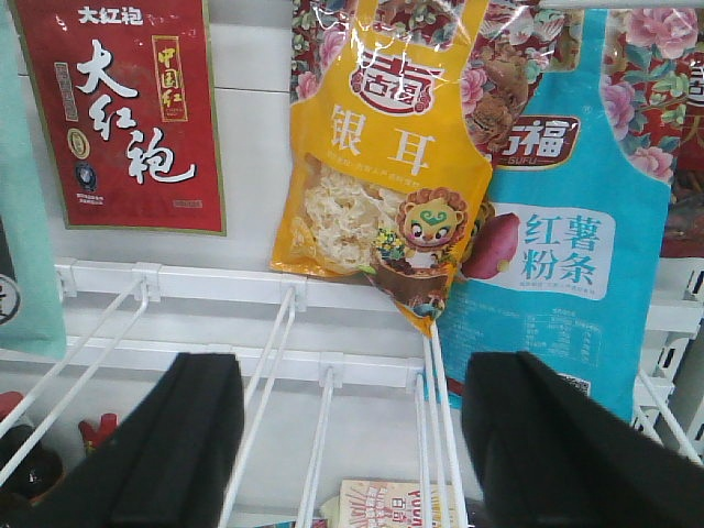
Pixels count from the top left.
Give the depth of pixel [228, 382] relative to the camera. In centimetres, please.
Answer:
10.5
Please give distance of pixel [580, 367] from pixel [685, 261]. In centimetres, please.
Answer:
19.5
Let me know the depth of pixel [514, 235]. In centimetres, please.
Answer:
42.8
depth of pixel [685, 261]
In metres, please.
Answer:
0.543
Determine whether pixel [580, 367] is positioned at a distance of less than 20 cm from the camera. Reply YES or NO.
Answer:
NO.
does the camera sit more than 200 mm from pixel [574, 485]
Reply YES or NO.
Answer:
NO.
